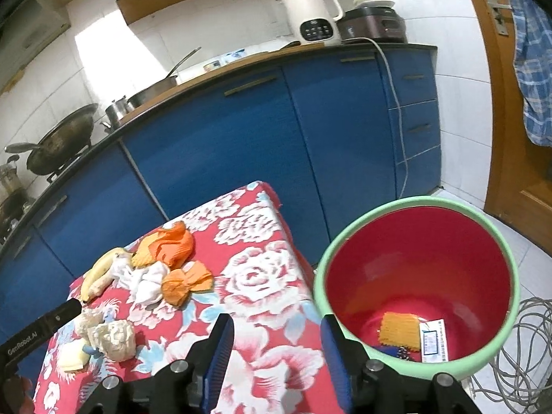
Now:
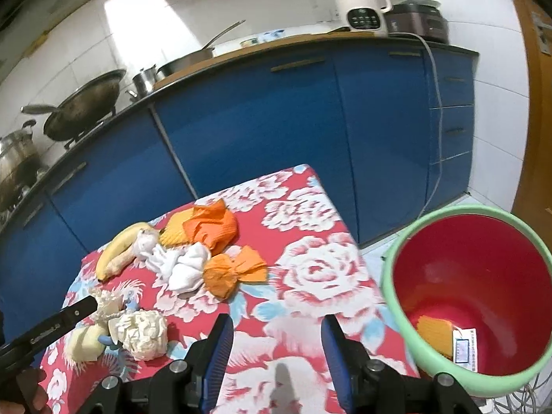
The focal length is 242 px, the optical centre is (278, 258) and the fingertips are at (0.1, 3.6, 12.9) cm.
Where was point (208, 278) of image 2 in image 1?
[164, 290]
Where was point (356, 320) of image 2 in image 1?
[281, 316]
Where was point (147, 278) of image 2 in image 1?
[123, 296]
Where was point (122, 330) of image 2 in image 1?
[97, 336]
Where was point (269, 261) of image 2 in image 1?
[216, 272]
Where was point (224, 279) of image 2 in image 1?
[177, 290]
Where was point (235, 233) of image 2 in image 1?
[191, 251]
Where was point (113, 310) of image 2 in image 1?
[93, 324]
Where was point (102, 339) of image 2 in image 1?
[86, 349]
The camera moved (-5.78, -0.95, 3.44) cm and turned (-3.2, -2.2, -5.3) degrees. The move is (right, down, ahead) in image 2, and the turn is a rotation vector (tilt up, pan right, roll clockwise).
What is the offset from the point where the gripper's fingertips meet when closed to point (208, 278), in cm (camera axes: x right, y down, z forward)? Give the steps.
Match in image 1: (164, 290)
Lens distortion: too large to triangulate
Depth ≈ 23.8 cm
Right of the camera ≈ -7.2 cm
Down from the camera ≈ 2.0 cm
From the fingertips = (right, down, depth) - fingertips = (-7.2, 2.0, 23.8) - (0.1, 3.6, 12.9) = (-7.3, -1.6, 10.9) cm
Between the fingers? no
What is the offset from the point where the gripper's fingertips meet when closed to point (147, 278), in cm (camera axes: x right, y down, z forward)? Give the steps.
Match in image 1: (123, 296)
Lens distortion: too large to triangulate
Depth ≈ 31.5 cm
Right of the camera ≈ -19.1 cm
Down from the camera ≈ 2.9 cm
From the fingertips = (right, down, depth) - fingertips = (-19.1, 2.9, 31.5) - (0.1, 3.6, 12.9) = (-19.2, -0.7, 18.6) cm
Between the fingers? no
